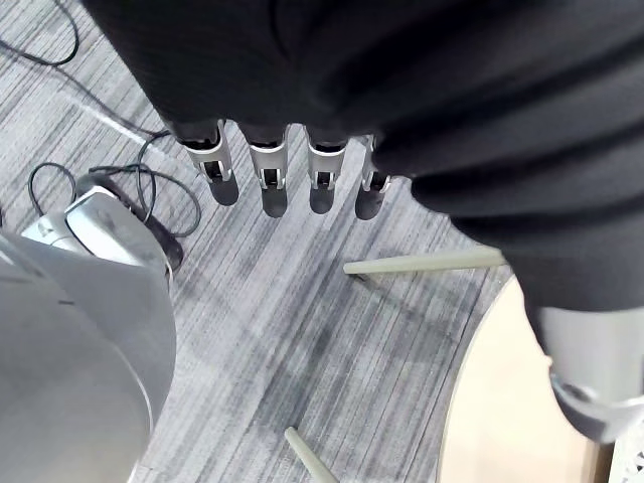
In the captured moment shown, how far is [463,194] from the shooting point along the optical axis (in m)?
0.064

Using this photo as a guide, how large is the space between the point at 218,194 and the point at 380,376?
0.649 metres

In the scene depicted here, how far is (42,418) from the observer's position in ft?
0.282

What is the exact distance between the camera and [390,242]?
2.394ft

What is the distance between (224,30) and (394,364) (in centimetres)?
74.1

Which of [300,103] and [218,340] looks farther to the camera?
[218,340]

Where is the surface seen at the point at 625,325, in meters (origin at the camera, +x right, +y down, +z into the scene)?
(0.075, 0.019, 0.078)

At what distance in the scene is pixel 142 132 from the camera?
63.9 centimetres

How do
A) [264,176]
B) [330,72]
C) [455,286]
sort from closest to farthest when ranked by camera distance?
[330,72] → [264,176] → [455,286]

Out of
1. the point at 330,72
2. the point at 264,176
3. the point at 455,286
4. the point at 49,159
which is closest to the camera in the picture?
the point at 330,72

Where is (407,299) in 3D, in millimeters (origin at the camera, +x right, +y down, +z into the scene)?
(183, 115, 729)

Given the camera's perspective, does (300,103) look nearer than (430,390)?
Yes

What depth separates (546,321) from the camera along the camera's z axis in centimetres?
8.3

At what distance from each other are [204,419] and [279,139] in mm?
659

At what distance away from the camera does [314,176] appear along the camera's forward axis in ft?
0.542

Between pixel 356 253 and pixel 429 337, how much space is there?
27.2 cm

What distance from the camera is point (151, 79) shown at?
80 mm

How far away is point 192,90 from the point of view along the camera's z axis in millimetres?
80

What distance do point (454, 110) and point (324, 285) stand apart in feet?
2.111

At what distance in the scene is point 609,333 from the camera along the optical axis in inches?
3.13

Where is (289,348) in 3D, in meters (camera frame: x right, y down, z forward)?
(-0.090, 0.213, 0.668)

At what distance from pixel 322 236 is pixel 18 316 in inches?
24.23

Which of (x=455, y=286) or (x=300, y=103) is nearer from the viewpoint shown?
(x=300, y=103)
